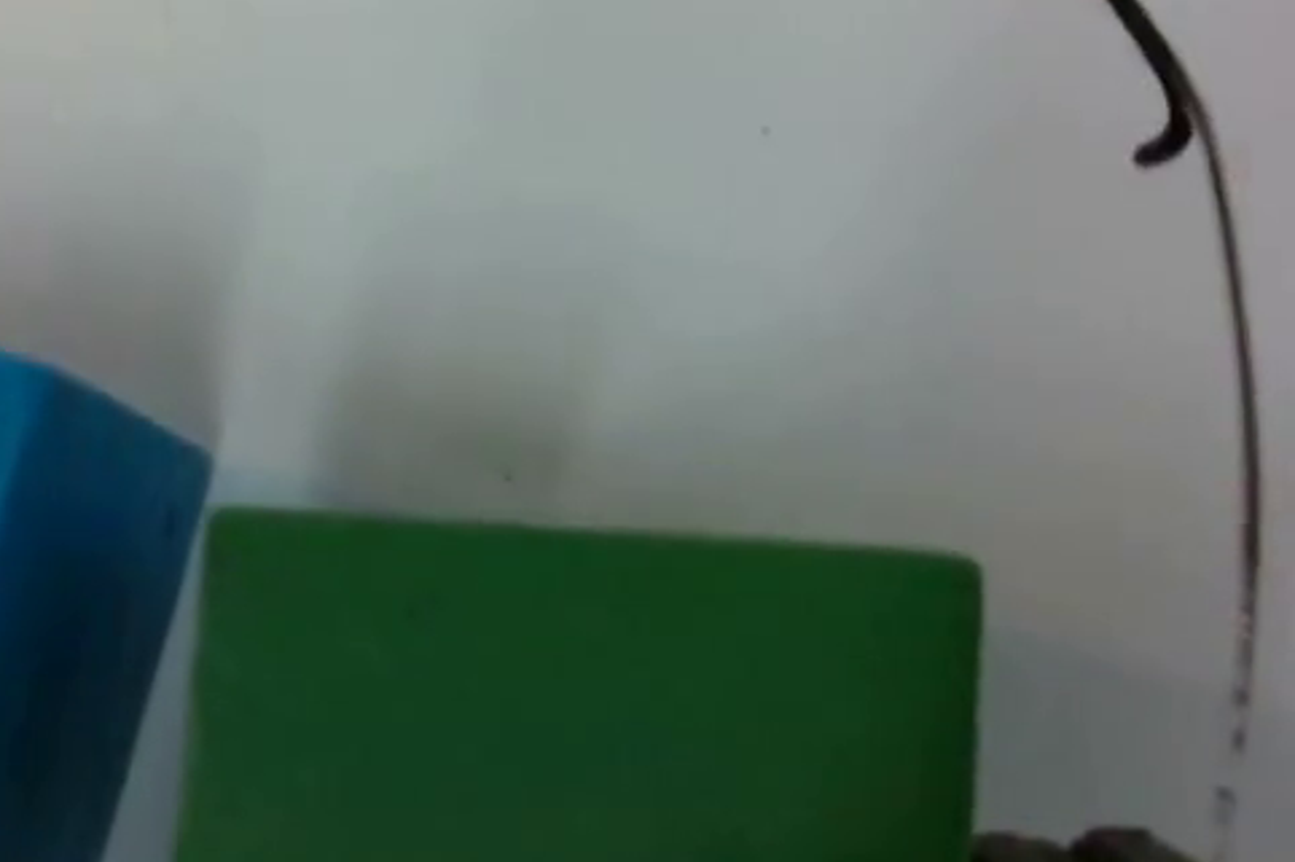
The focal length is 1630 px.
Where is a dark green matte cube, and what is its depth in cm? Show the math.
Pixel: (570, 815)
Edges: (182, 808), (966, 853)
Span in pixels = √((966 − 182)² + (853 − 808)²) = 785 px
Real span ≈ 4.9 cm
Distance = focal length × real span / span in pixels = 1630 × 4.9 / 785 = 10.2 cm
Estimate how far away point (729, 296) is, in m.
0.160
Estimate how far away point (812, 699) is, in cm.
10.3
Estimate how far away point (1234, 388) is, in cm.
15.4
